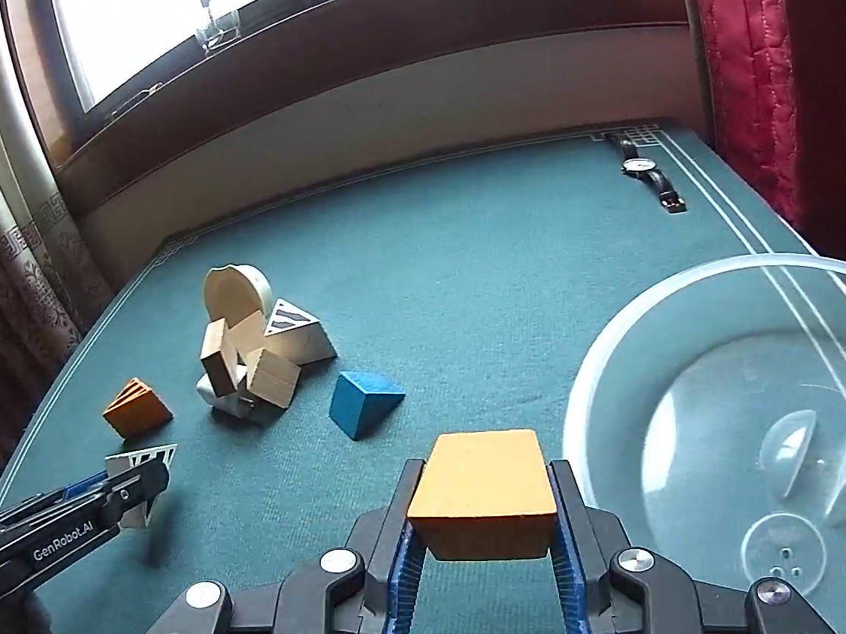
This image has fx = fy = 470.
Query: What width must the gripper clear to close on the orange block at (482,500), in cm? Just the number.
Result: 3.0
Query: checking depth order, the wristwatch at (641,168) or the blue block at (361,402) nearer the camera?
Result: blue block
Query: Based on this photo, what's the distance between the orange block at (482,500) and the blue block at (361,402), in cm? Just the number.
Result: 15.2
